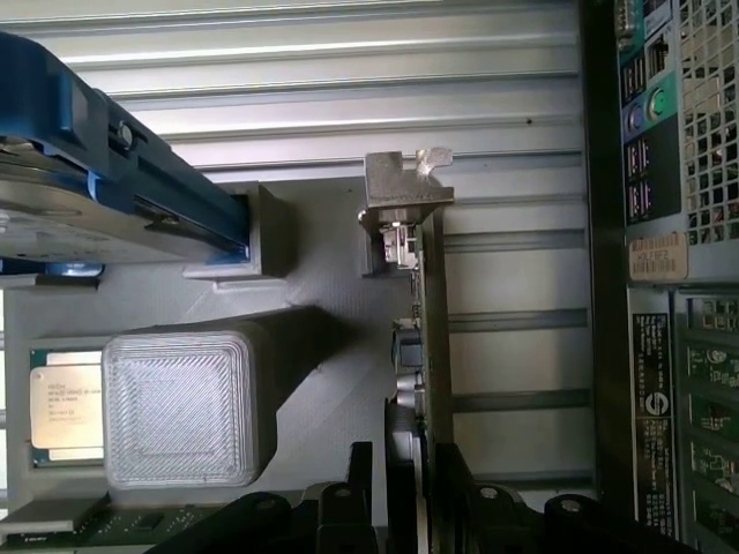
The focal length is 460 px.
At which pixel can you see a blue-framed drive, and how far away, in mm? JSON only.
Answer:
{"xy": [69, 207], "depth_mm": 107}

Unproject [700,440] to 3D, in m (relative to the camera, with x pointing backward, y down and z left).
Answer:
(-0.186, 0.065, -0.137)

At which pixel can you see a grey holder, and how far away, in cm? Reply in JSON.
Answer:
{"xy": [335, 277], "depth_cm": 22.0}

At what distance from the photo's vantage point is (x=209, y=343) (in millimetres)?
79

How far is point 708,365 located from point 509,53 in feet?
0.551

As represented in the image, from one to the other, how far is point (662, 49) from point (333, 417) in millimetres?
207

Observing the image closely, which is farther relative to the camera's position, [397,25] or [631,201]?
[397,25]

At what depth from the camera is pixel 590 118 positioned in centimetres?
20.7

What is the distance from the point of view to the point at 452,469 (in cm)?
11.7

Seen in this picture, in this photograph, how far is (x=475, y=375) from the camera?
0.221 m

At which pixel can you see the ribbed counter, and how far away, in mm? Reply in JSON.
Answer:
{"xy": [346, 92], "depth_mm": 229}

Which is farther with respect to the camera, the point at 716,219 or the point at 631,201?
the point at 631,201

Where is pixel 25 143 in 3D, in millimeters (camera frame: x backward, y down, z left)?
(-74, -23, 56)

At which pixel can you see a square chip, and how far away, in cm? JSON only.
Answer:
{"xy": [65, 416], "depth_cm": 20.5}

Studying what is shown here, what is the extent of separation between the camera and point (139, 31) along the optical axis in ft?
0.768

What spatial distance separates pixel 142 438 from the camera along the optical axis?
79mm

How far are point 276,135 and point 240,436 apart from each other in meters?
0.183

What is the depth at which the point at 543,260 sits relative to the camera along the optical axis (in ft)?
0.727

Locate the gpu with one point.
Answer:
(425, 313)

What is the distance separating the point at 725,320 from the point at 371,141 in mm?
169

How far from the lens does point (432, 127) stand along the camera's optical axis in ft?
0.743

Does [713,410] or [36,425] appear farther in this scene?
[36,425]
